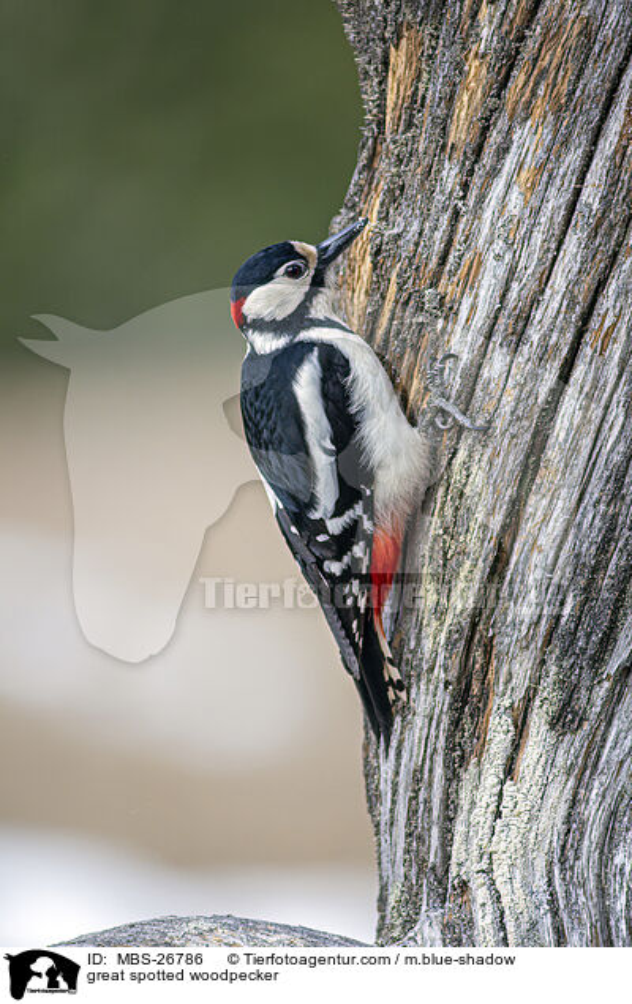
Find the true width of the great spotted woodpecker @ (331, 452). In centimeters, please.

That'd be about 8.6 centimeters.

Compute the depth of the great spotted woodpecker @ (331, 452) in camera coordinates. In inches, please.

That's 20.4 inches.

